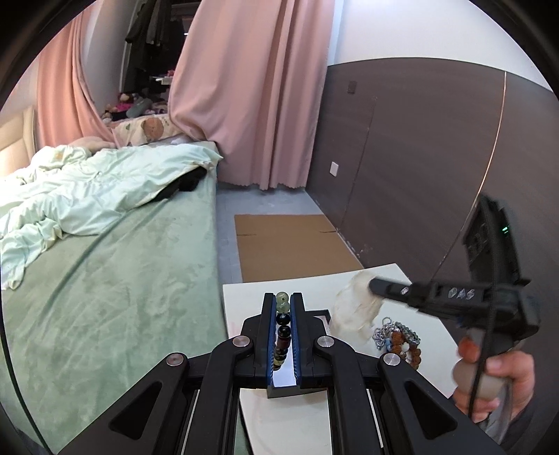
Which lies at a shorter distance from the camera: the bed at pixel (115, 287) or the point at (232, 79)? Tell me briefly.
The bed at pixel (115, 287) is closer.
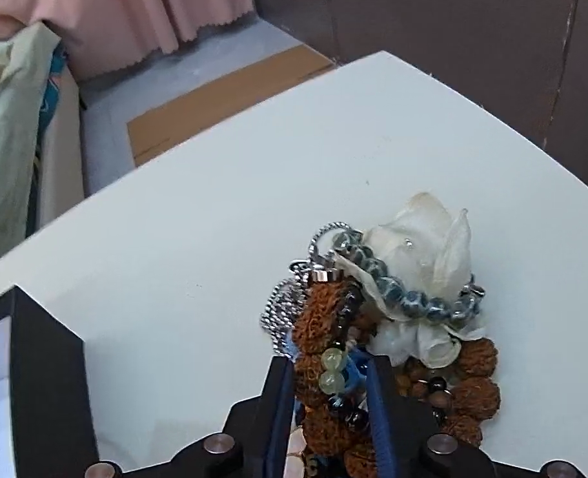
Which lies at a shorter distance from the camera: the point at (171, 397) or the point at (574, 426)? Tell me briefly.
The point at (574, 426) is closer.
